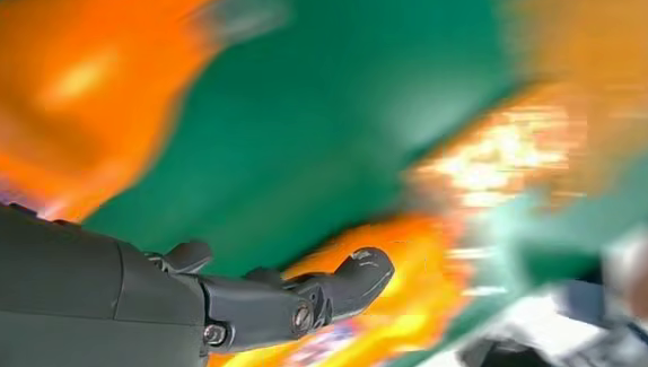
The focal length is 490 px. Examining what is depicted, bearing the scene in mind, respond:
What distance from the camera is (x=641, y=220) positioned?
2.219ft

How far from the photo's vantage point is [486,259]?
0.525m

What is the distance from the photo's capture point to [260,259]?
0.340m

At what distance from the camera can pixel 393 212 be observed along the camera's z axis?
0.378m

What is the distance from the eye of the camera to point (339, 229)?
361 millimetres

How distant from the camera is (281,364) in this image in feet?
1.109

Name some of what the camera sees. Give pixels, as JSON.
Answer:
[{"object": "orange bottle", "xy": [63, 85]}]

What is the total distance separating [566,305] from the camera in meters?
0.780

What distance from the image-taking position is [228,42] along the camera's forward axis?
222 millimetres
